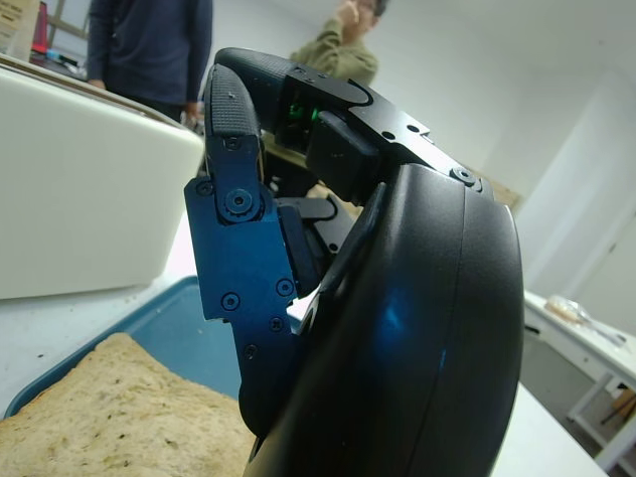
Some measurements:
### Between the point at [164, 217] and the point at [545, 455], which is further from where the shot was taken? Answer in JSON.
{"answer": "point at [545, 455]"}

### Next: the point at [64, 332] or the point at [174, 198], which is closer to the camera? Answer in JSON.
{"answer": "point at [64, 332]"}

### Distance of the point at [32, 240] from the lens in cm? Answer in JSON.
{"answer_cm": 20.2}

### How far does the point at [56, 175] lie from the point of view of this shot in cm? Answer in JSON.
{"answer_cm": 19.5}

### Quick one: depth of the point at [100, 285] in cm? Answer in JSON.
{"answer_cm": 26.0}

